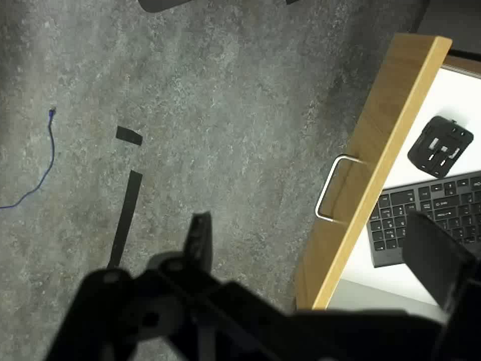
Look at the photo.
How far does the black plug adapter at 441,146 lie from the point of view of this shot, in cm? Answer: 51.0 cm
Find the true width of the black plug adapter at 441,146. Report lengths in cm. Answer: 5.9 cm
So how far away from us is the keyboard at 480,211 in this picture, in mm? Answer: 559 mm
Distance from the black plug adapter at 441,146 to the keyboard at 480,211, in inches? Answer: 5.4 in
